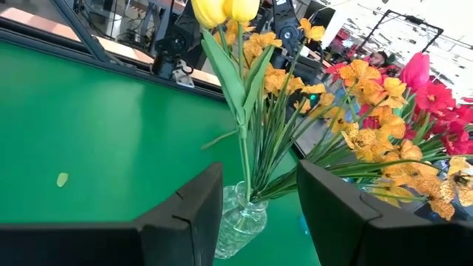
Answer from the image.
quick one: wrist camera frame, up or down for the fingers to point at the yellow tulip at (x=211, y=17)
Answer in a sentence.
Answer:
Head up to aim at the yellow tulip at (x=211, y=17).
What would it take, sideways and vertically, for the arm to point at the vase at (x=244, y=213)? Answer in a sentence.
Answer:
Translate 0.001 metres left and 0.133 metres down.
Alignment to the red tulip at (x=414, y=76), two components please: lateral and vertical. Tell me briefly.
Answer:
About 0.226 metres right and 0.016 metres up.
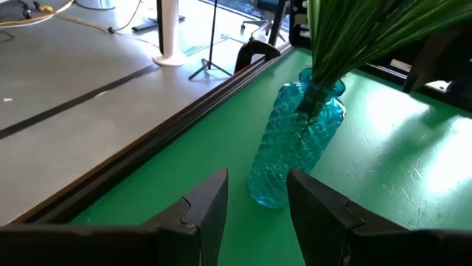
What would it take, sideways and vertically, for the arm to point at the blue vase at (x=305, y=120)? Answer in a sentence.
Answer:
Translate 0.036 metres right and 0.009 metres up.
